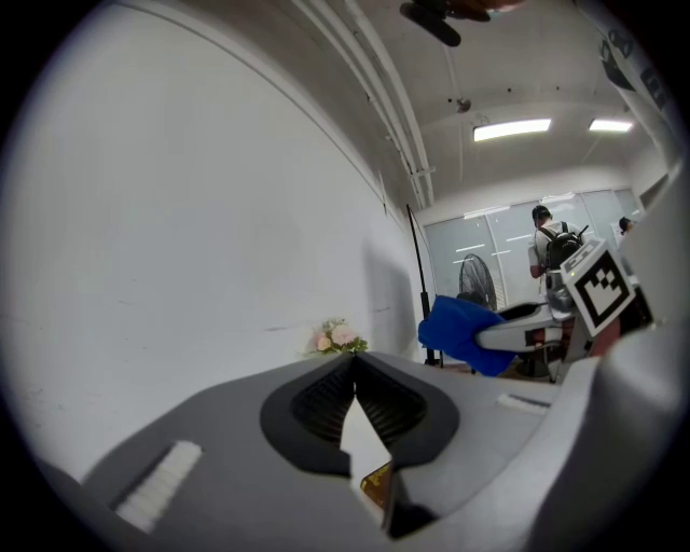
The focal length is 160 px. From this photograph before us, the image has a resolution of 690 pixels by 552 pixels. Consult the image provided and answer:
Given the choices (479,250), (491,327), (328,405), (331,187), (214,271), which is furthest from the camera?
(479,250)

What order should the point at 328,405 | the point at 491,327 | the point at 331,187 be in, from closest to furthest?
1. the point at 328,405
2. the point at 491,327
3. the point at 331,187

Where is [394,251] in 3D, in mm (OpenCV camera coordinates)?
(489, -236, 1604)

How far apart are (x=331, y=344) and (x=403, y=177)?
3312mm

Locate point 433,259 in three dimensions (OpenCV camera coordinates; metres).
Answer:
(1.470, -0.262, 2.517)

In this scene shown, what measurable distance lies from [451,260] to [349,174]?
2202 mm

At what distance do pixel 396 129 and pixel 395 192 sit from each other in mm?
1199

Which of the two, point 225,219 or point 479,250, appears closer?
point 225,219

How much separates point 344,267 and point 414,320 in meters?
1.594

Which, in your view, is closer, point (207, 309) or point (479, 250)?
point (207, 309)

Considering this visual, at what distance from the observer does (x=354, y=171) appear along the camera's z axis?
111.4cm

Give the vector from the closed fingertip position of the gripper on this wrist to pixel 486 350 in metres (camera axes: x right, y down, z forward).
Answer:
(0.157, 0.036, 0.035)

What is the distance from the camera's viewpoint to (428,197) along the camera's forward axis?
238.7cm

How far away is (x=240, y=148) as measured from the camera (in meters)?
0.377

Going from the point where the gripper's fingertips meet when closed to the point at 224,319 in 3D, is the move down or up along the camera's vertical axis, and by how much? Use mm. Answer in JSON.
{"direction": "down", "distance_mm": 47}

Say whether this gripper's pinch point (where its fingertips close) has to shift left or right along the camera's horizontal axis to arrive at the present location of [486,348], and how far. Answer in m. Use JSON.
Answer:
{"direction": "right", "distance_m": 0.155}

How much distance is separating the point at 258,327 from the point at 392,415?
400mm

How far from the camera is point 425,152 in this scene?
1.488 meters

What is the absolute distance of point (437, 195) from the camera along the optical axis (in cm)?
251.4

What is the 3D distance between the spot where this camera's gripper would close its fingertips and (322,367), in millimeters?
33

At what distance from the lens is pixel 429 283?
242.8cm

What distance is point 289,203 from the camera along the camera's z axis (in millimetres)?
537

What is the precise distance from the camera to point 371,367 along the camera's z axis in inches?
3.47

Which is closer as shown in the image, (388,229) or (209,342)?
(209,342)

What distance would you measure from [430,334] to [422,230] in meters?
2.875

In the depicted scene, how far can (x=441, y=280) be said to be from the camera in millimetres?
2434

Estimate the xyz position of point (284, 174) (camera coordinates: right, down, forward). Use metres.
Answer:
(-0.230, -0.377, 0.529)
